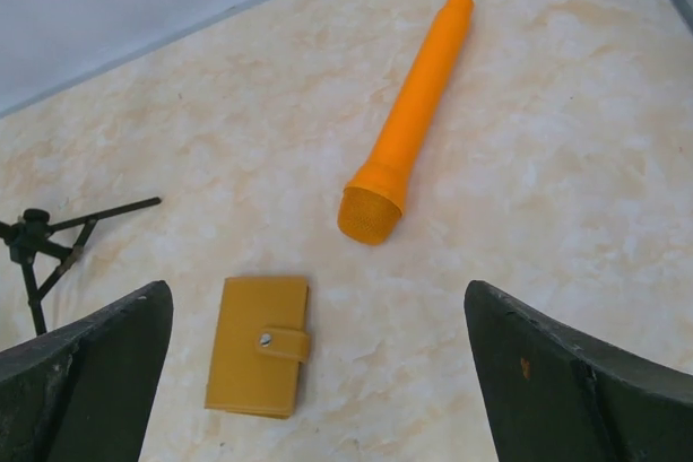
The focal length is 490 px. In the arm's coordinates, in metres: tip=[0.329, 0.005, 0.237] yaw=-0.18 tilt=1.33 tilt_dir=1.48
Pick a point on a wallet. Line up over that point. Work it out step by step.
Wallet: pixel (262, 341)
Where the gripper would land: (436, 384)
Gap right in the picture ≈ -0.125 m
Gap up in the picture ≈ 0.034 m
Picture right, in the arm's axes = (cos(yaw), sin(yaw)) = (cos(-0.18), sin(-0.18)) = (0.984, -0.179)
Picture up, in the arm's axes = (-sin(yaw), cos(yaw)) = (0.179, 0.984)
Move = gap right × picture right + gap up × picture up = -0.125 × (0.984, -0.179) + 0.034 × (0.179, 0.984) = (-0.117, 0.056) m
Goal = tip + move = (0.329, 0.005) + (-0.117, 0.056) = (0.212, 0.061) m
Distance to move = √((-0.117)² + 0.056²) = 0.130 m
Lined up before the move (within 0.02 m)? 0.130 ≥ 0.02, so no
